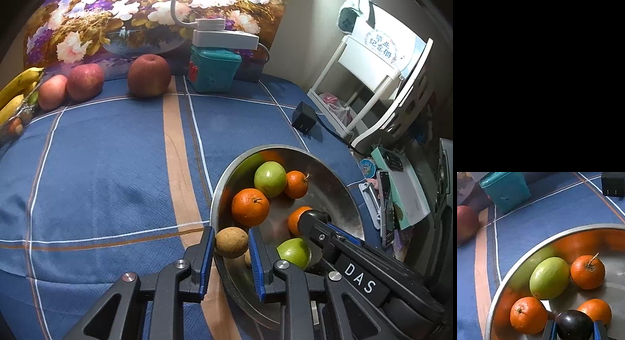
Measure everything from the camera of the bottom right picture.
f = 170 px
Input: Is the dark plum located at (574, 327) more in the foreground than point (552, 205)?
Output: Yes.
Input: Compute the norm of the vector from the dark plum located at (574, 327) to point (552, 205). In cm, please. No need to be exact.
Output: 23 cm.
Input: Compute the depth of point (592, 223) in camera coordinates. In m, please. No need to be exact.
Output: 0.24 m.
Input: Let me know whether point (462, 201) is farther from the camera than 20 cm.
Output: Yes.
